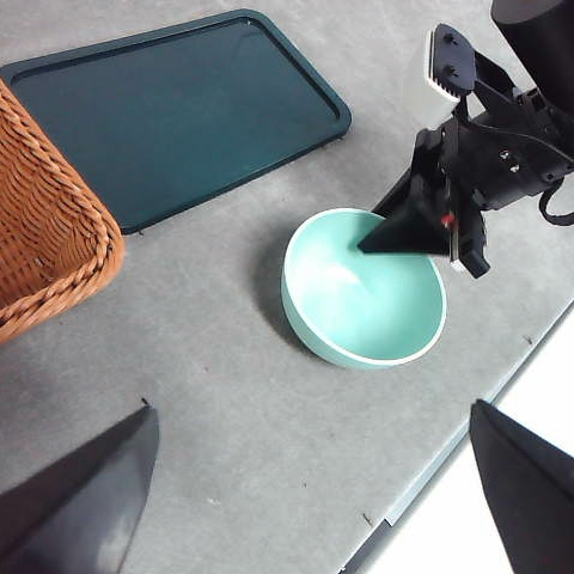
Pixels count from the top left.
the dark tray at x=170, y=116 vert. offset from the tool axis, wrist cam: Up 5 cm
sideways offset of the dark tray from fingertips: Left 12 cm
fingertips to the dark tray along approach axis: 36 cm
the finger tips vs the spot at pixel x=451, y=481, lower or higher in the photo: Higher
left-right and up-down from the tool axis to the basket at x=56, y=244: Left 16 cm, then down 2 cm
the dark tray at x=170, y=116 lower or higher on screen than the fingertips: Higher
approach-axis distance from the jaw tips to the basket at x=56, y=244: 22 cm
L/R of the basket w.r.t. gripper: Left
